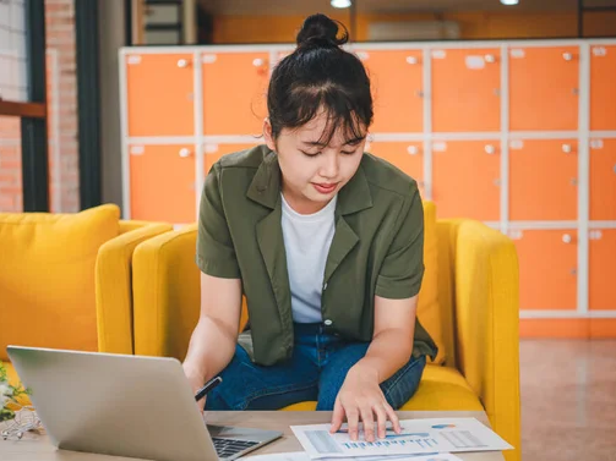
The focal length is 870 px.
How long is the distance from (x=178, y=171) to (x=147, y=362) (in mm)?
3867

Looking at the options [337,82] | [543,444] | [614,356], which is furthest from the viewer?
[614,356]

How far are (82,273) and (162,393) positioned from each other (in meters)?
1.40

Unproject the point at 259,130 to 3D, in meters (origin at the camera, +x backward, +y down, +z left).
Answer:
(-4.85, -0.56, 0.27)

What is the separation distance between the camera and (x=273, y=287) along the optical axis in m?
1.66

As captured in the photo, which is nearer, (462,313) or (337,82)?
(337,82)

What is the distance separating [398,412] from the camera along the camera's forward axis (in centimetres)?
132

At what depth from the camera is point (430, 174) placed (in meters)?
4.78

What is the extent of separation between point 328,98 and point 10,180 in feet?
9.38

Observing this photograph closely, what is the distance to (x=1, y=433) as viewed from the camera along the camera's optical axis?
1.25 metres

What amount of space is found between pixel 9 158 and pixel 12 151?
2.0 inches

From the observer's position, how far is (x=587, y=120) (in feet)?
15.6

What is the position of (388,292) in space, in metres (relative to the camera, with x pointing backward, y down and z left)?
(-1.58, 0.11, -0.15)

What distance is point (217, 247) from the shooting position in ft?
5.45

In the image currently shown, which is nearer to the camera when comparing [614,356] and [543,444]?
[543,444]

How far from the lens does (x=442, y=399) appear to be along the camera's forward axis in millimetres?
1778

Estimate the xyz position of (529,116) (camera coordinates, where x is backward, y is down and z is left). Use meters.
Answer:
(-4.76, -0.62, -1.21)

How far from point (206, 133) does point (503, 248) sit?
10.4ft

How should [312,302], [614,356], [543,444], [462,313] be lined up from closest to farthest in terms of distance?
[312,302]
[462,313]
[543,444]
[614,356]

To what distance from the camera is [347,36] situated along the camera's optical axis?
1601 mm

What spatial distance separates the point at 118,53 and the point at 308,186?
382 centimetres

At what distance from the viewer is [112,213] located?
245 cm

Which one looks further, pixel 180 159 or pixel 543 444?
pixel 180 159
